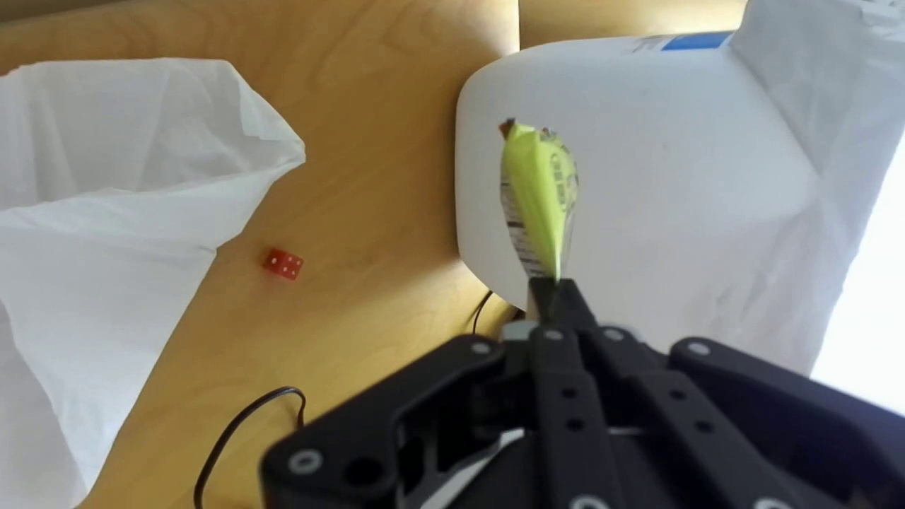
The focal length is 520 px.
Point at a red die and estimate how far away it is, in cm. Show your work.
Location: (284, 264)
Opposite edges: (265, 256), (299, 271)
Size in pixels = sqrt((299 - 265)^2 + (271 - 256)^2) = 37 px
True size: about 2.2 cm
Distance from the camera = focal length * true size / size in pixels = 520 * 2.2 / 37 = 30.9 cm
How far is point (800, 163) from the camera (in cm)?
26.3
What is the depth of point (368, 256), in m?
0.393
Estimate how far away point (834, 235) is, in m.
0.262
